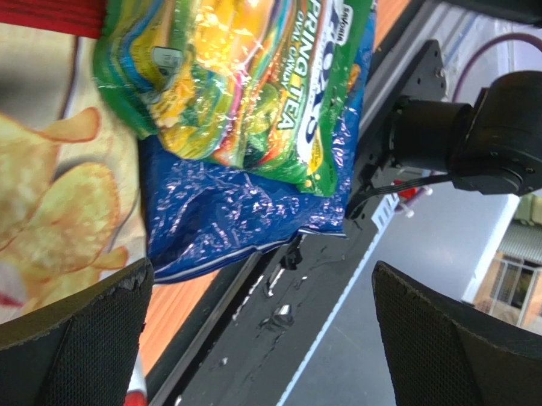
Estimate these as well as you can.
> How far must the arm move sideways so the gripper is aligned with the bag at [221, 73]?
left 1.6 centimetres
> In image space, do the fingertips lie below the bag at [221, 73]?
yep
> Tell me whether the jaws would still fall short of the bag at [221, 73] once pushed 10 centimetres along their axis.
nope
